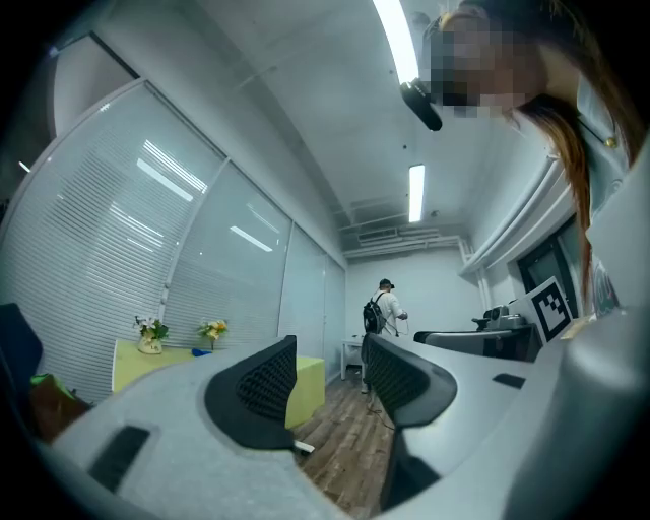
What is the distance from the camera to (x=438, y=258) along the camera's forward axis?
3.18m

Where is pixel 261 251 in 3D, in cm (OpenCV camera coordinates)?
(-68.8, -8.3, 146.5)

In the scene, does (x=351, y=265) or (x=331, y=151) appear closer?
(x=331, y=151)

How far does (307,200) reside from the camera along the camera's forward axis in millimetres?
2448

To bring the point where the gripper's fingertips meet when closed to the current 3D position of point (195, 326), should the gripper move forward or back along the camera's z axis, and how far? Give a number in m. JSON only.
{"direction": "forward", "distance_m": 0.675}

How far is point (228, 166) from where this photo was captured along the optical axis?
1.15 meters

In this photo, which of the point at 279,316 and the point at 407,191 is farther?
the point at 407,191

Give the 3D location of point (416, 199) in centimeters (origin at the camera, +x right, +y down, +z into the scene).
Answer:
(133.2, -92.4, 208.9)

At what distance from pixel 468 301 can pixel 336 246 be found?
3.18 metres

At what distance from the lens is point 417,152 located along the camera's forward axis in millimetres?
1883

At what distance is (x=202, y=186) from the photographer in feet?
3.04

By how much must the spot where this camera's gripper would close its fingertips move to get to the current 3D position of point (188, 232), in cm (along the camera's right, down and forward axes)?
(-98.5, -24.4, 72.0)

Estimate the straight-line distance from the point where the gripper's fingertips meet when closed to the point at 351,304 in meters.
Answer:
3.52

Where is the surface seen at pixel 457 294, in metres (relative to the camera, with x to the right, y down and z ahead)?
(2.760, 0.747, 2.728)

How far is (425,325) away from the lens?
8.929 ft

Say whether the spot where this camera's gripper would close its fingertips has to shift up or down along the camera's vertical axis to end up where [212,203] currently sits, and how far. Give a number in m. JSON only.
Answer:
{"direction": "up", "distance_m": 0.502}

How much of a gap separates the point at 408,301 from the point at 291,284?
2556 mm

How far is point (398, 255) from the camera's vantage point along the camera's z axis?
3586 mm

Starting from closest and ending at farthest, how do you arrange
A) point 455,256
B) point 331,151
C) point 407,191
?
1. point 331,151
2. point 407,191
3. point 455,256

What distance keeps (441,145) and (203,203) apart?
118.79 inches

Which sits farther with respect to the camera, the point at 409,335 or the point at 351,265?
the point at 351,265

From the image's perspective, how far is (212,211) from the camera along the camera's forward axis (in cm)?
101.5

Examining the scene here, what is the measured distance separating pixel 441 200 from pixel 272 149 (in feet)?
10.43

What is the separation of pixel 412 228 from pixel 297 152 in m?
2.87

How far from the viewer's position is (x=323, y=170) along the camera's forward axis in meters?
2.38

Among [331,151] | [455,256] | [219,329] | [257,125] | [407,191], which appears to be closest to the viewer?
[219,329]

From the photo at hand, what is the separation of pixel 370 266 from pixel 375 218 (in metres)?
1.16
